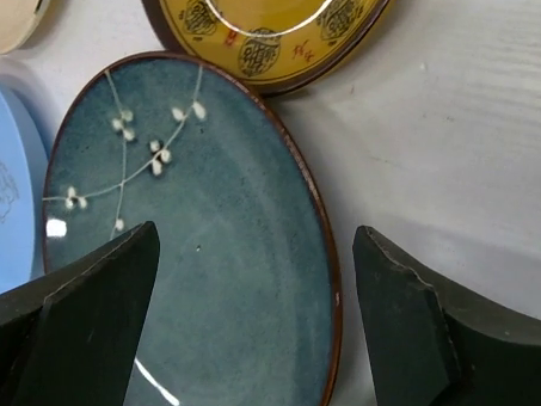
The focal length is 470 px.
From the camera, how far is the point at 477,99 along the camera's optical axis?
0.16m

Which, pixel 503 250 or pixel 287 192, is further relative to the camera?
pixel 287 192

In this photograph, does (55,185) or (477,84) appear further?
(55,185)

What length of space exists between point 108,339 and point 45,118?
0.27 m

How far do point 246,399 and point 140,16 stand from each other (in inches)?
8.19

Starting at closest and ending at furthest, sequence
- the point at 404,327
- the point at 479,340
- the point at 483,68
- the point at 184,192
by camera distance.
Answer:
the point at 479,340, the point at 404,327, the point at 483,68, the point at 184,192

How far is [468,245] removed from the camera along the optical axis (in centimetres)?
16.6

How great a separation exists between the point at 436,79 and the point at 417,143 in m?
0.02

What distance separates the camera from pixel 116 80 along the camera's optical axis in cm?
23.5

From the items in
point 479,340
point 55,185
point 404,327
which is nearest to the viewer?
point 479,340

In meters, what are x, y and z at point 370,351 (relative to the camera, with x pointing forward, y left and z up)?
(0.129, -0.027, -0.040)

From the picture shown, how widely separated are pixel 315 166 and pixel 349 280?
49 millimetres

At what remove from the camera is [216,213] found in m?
0.23

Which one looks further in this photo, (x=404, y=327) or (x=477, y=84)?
(x=477, y=84)

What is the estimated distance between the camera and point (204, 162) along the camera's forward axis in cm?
22.3

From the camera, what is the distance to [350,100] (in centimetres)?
18.6

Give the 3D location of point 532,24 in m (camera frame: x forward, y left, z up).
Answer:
(0.145, -0.084, 0.057)

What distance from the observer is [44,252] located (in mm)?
299

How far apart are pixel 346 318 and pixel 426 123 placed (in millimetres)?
86

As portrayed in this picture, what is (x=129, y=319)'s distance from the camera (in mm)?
123

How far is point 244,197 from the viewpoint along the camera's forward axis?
21.1 cm

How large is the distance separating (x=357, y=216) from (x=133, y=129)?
131 mm

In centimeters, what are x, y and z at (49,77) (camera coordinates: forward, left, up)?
(32.0, 15.3, 8.7)
